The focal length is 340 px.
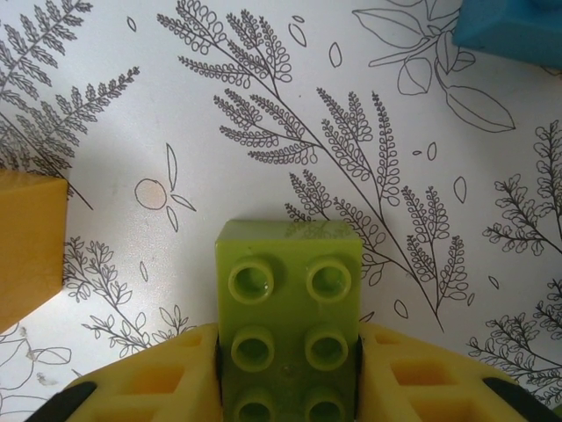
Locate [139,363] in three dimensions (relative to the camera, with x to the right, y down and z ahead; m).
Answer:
(-0.030, 0.032, 0.071)

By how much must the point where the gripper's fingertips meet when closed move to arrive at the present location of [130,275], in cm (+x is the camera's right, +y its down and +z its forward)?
(-4.3, -1.8, 0.0)

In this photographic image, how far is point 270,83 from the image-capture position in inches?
3.31

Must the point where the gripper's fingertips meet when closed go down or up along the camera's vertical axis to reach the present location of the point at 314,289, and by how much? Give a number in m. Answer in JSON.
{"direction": "up", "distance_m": 0.018}

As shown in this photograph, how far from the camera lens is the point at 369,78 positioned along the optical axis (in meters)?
0.084

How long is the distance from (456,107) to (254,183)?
55 millimetres

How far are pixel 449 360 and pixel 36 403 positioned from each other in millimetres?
115

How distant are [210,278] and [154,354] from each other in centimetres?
2.5

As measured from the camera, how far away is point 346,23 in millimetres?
82

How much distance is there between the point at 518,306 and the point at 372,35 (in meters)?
0.086

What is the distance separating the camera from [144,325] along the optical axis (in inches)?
3.80

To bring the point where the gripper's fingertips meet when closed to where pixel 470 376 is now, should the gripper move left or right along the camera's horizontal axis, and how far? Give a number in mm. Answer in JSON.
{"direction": "right", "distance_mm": 34}

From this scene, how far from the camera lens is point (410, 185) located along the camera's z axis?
9.0cm

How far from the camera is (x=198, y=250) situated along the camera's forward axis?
0.092 m

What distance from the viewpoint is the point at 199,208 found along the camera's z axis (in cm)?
9.0

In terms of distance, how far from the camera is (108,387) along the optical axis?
0.062 metres

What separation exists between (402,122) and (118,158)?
7.3 cm

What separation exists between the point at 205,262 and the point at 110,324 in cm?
3.3

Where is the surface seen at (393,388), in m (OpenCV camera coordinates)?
(0.020, 0.032, 0.061)

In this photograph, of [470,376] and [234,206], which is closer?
[470,376]

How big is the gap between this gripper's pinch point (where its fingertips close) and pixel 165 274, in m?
0.038

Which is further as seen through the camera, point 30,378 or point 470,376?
point 30,378

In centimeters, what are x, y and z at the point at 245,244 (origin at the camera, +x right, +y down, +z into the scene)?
(-0.8, 0.7, 7.5)

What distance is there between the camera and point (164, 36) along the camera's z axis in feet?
0.267
